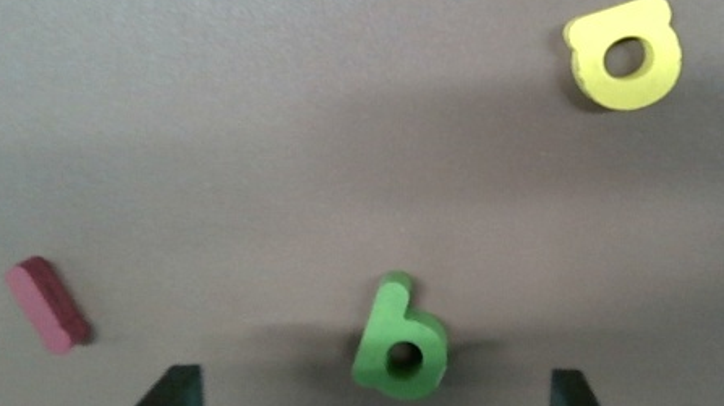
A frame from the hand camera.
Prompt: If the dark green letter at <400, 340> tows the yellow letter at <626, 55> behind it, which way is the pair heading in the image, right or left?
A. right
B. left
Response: B.

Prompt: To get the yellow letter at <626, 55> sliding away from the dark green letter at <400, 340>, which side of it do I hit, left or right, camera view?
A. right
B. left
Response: B.

